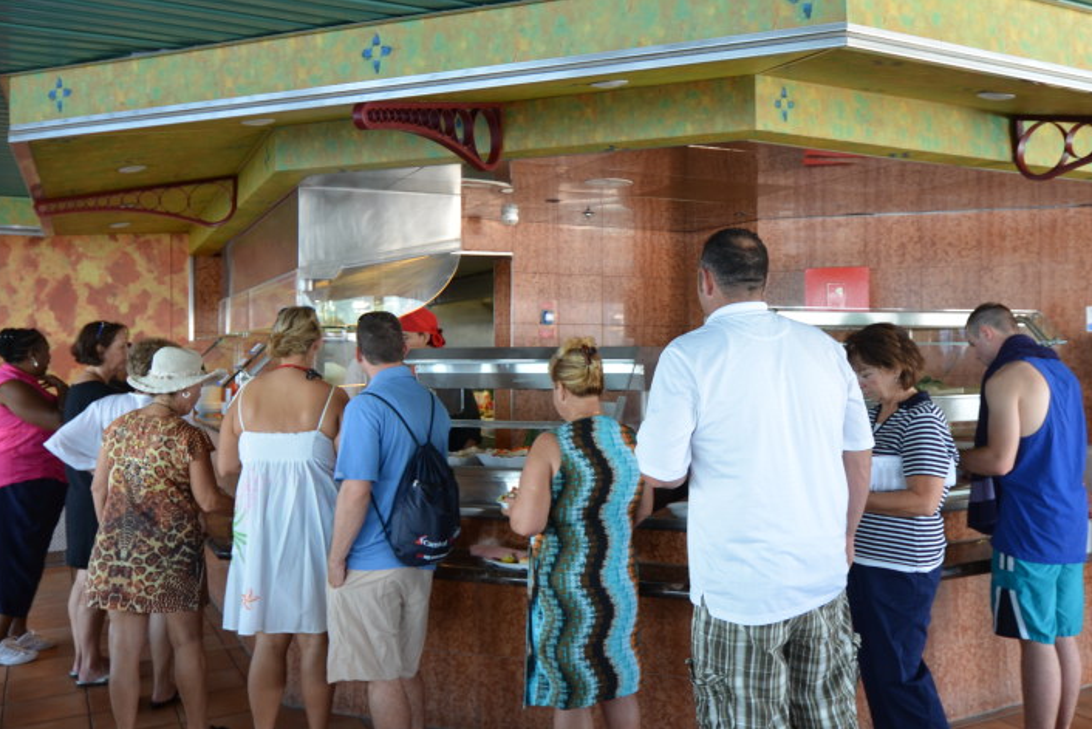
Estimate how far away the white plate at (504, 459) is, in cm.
405.9
